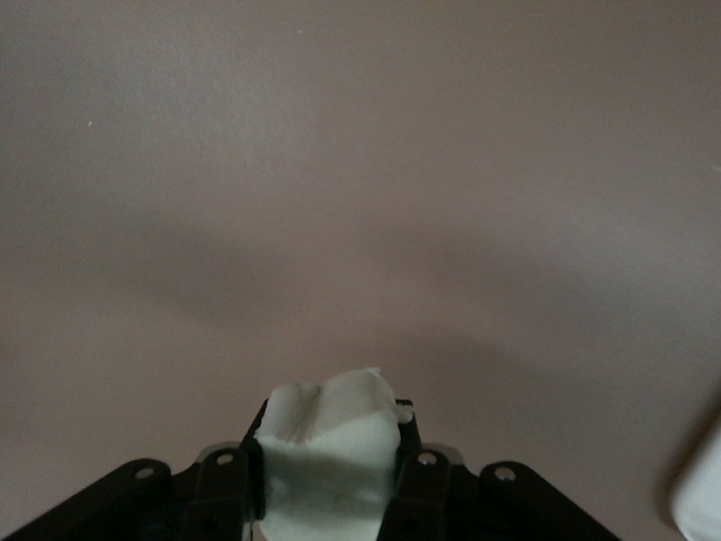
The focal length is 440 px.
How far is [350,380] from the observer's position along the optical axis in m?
0.14

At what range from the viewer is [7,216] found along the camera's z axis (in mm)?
277

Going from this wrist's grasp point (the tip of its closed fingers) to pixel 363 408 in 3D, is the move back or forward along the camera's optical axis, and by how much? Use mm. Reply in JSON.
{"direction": "back", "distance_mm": 37}

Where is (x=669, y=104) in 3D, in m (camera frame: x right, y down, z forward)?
(0.178, -0.100, 0.252)

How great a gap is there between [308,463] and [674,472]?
0.992 feet

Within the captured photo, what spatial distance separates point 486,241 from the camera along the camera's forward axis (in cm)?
27.1

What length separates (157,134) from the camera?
26.4 cm

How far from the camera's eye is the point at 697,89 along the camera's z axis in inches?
9.84

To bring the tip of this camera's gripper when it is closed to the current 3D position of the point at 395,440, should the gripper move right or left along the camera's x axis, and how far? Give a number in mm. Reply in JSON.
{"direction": "right", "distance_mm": 20}

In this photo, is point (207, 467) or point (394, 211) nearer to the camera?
point (207, 467)

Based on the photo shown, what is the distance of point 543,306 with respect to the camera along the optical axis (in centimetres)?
27.9

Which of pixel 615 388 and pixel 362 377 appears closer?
pixel 362 377

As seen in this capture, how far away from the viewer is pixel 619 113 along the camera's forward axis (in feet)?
0.83

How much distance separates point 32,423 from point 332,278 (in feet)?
0.79

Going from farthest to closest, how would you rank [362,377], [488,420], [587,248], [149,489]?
[488,420] → [587,248] → [362,377] → [149,489]

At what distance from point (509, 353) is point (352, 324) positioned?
0.10 meters

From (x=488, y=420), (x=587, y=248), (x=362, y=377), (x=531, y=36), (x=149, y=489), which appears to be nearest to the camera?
(x=149, y=489)

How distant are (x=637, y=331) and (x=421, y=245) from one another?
152 millimetres

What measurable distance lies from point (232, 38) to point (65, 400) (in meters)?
0.27

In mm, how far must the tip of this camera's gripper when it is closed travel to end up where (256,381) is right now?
145

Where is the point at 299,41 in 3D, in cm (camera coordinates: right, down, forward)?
(-3.8, -13.5, 25.1)

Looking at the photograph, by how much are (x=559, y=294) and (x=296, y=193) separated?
0.582 feet

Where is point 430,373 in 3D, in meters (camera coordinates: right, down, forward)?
(0.044, 0.065, 0.290)

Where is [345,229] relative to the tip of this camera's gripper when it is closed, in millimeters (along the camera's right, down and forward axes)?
(-1, -91, 108)

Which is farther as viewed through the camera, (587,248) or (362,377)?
(587,248)

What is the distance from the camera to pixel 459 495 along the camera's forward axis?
0.11 meters

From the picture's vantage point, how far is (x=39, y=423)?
30.6 centimetres
